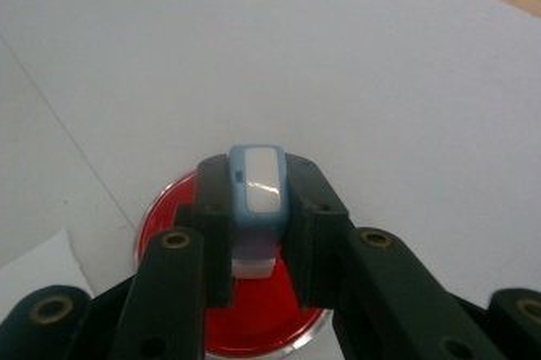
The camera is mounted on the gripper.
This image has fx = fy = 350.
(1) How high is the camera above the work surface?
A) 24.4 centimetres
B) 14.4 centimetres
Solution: B) 14.4 centimetres
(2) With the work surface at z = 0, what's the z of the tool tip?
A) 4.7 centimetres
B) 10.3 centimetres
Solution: A) 4.7 centimetres
